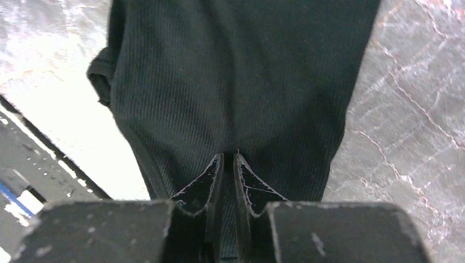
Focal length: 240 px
Query: What is the current distance between the fingertips and the black garment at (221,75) in cm? Answer in JSON.
Result: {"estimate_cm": 5.1}
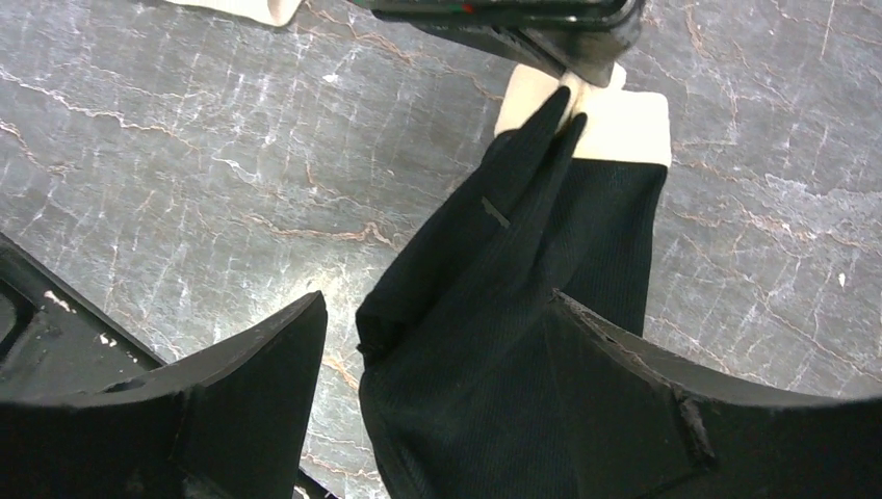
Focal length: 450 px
Query: What is the current distance between the fingertips and the black cloth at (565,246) in cm? Answer in JSON.
Result: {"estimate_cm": 8.6}
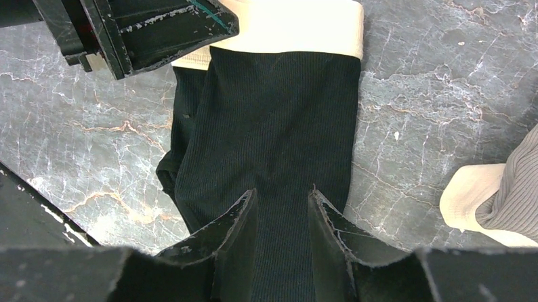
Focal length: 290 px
Query: What is the current distance between the fingertips and the black garment at (266,108) in cm? Answer in JSON.
Result: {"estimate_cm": 9.0}
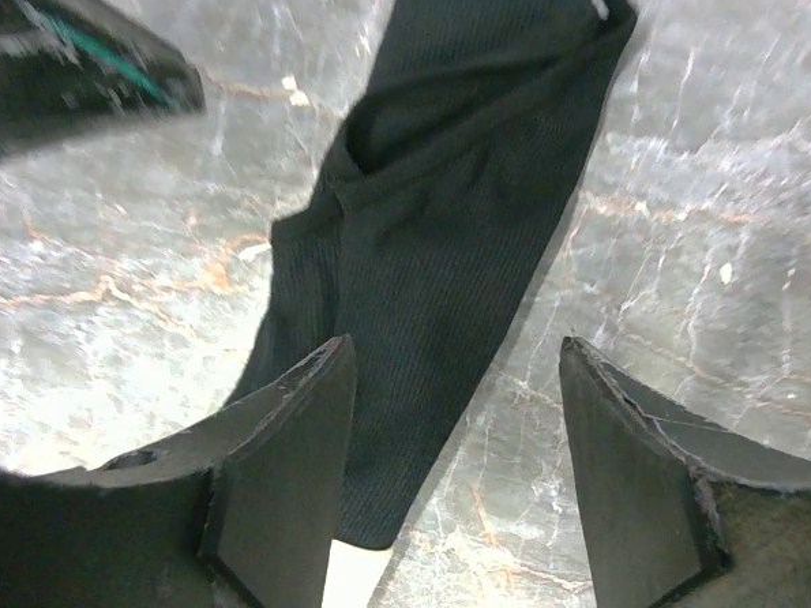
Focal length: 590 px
Query: What is the current distance between the fingertips and the black cloth at (408,252) in cm? Answer in JSON.
Result: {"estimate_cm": 4.6}
